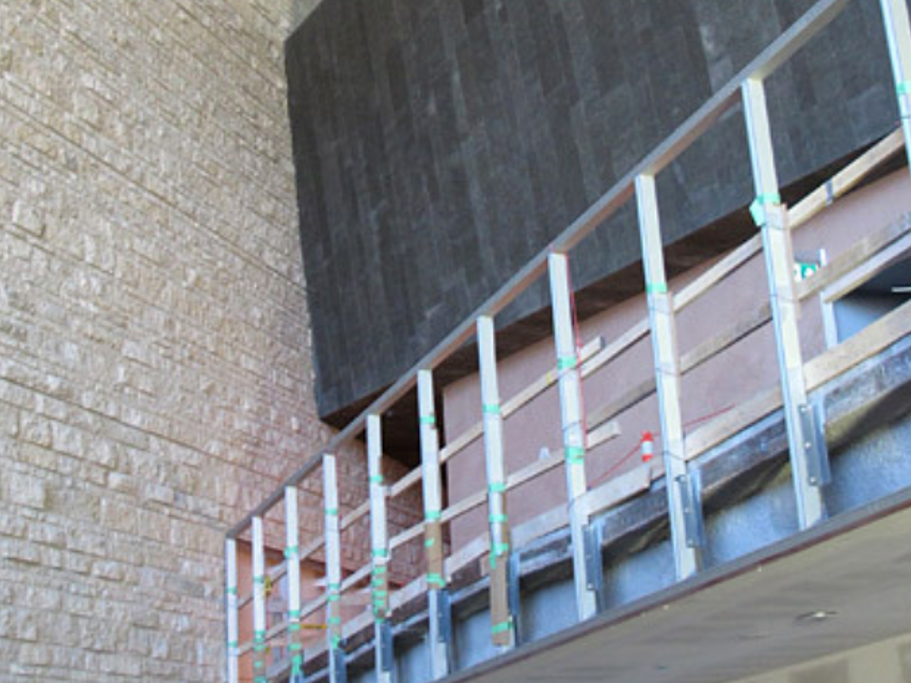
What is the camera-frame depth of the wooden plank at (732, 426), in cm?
496.1
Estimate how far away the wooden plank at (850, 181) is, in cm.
453.1
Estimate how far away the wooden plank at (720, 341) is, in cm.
480.5
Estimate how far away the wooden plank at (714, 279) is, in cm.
488.3
